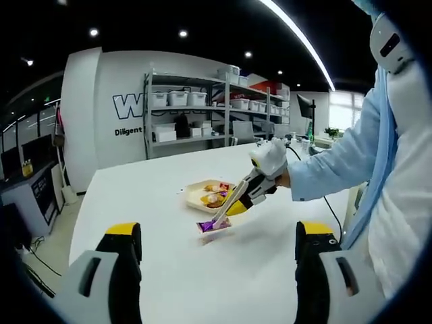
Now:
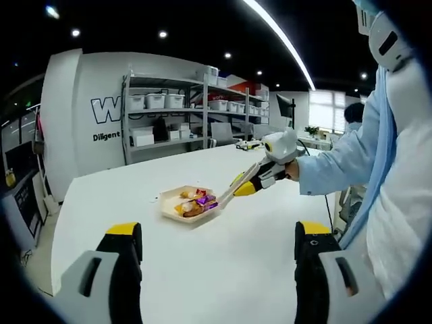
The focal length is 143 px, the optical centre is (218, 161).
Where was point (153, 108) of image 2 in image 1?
[176, 105]
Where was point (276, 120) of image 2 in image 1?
[296, 120]
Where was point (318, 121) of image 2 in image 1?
[337, 123]
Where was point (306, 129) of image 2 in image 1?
[325, 130]
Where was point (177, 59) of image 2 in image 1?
[198, 57]
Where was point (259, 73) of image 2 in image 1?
[280, 72]
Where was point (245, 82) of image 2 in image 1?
[266, 81]
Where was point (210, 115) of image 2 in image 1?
[232, 113]
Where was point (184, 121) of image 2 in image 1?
[206, 118]
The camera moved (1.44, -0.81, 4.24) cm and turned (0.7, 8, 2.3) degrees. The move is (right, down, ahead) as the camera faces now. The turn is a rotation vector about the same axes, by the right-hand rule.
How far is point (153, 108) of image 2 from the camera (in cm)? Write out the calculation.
Same point in image 1: (176, 105)
Lens distortion: too large to triangulate
Estimated depth ~ 194.2 cm
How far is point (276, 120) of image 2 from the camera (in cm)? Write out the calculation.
Same point in image 1: (296, 120)
Lens distortion: too large to triangulate
Estimated depth ~ 529.1 cm
